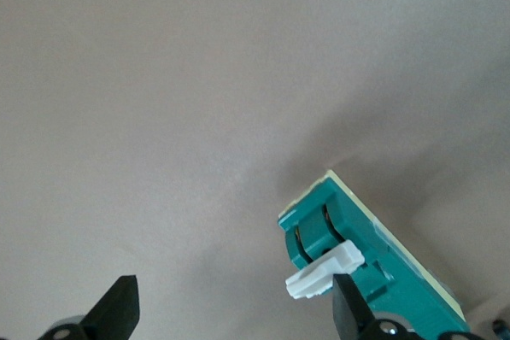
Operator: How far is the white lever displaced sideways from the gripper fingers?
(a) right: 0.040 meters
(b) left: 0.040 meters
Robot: a
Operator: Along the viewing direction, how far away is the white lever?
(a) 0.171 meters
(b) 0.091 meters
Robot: a
